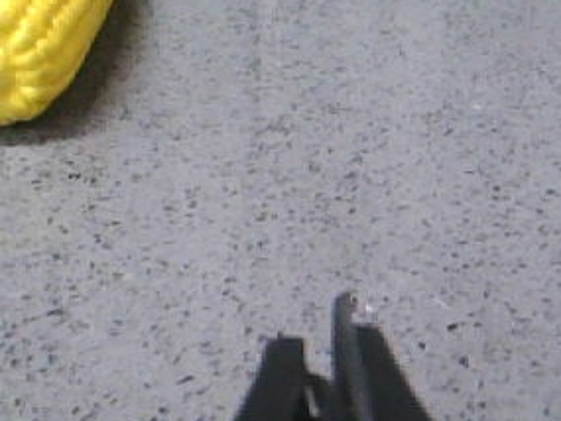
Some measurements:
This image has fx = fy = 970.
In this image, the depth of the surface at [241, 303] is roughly 239 millimeters.
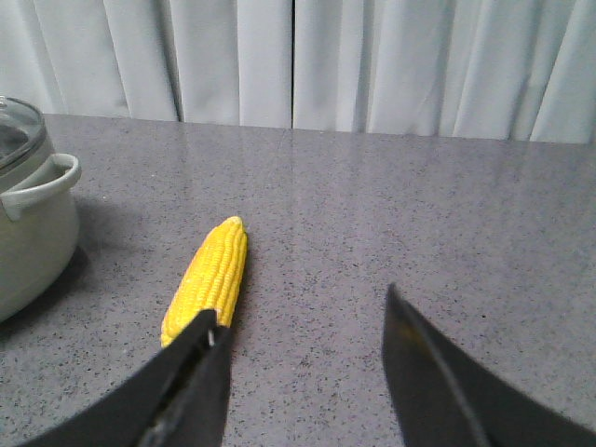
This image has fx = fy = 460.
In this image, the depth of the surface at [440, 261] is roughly 481 millimeters.
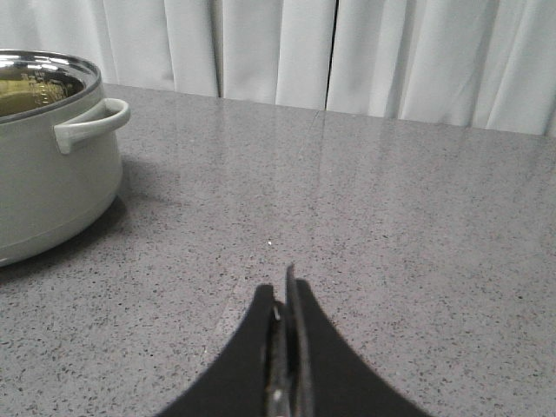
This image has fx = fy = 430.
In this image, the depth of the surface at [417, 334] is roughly 331 millimeters.
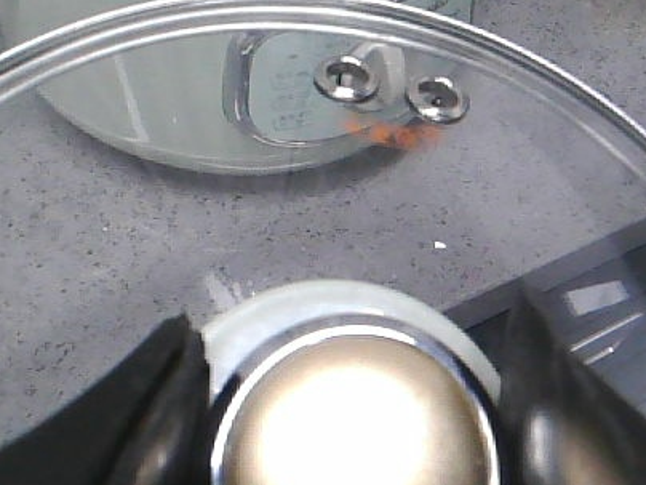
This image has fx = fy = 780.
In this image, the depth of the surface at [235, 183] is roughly 398 millimeters.
